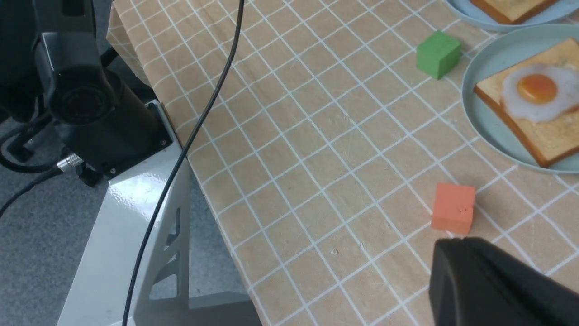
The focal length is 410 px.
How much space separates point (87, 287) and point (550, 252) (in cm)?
49.3

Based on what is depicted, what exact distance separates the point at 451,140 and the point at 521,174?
7.7 centimetres

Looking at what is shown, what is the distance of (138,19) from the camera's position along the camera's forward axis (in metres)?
0.69

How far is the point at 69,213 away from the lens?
1.50 m

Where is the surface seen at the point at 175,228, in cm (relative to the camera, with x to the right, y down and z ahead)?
(-16.8, 8.0, 56.4)

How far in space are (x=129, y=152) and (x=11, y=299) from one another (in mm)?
1244

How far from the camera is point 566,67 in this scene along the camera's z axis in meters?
0.44

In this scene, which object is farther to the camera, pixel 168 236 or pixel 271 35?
pixel 271 35

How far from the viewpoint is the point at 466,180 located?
42.9 centimetres

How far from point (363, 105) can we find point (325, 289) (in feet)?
0.74

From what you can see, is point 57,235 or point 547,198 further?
point 57,235

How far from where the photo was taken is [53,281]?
54.80 inches

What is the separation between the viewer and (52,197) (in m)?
1.55

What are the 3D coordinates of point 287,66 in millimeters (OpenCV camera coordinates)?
(-15, -143, 564)

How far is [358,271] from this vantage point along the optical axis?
0.41 m

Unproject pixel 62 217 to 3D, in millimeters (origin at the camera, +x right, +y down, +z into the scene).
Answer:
(-856, 171, 1497)

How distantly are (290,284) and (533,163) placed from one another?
276 mm

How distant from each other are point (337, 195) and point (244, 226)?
11.2 centimetres

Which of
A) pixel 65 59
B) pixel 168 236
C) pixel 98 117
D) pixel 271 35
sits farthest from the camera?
pixel 271 35

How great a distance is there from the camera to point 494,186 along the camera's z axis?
0.42m

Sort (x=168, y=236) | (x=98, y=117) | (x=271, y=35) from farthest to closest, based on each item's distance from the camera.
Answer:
(x=271, y=35) → (x=168, y=236) → (x=98, y=117)

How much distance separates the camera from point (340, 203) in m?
0.45

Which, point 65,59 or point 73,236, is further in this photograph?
point 73,236
